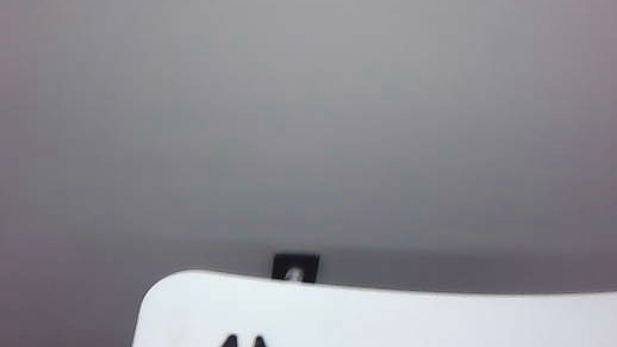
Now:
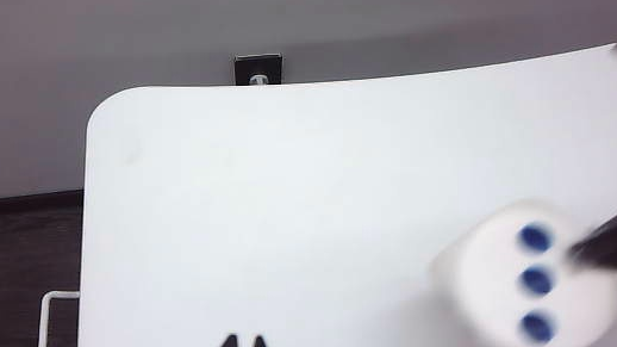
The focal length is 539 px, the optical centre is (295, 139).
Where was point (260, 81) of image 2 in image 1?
[295, 277]
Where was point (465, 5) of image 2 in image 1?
[498, 230]
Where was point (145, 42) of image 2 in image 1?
[196, 227]
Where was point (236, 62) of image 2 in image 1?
[275, 256]
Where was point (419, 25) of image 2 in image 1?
[453, 244]
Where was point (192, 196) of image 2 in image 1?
out of view
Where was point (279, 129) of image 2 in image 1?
[317, 328]
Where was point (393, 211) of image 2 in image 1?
out of view
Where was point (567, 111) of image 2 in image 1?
out of view
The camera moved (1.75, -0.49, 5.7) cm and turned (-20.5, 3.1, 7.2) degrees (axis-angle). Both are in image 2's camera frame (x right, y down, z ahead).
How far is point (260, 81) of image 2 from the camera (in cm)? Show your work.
In image 1: (295, 277)
Lens distortion: small
Corrected for the turn = (295, 277) rotated by (20.5, -3.1, -7.2) degrees = (271, 82)
Shift in x = 271 - 260 = 11 px
Pixels from centre = 271 - 295 = -24 px
Depth = (focal length * move right - pixels from centre * move ahead) / shift = (539 * 1.75 - (-24) * 5.7) / 11 = (943.25 - (-136.8)) / 11 = 1080.05 / 11 = 98.2 cm
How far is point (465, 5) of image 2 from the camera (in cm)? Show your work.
In image 1: (498, 230)
Lens distortion: small
Corrected for the turn = (498, 230) rotated by (20.5, -3.1, -7.2) degrees = (465, 11)
Shift in y = 11 - 5 = 6 px, too small to triangulate
Depth: about 93.1 cm
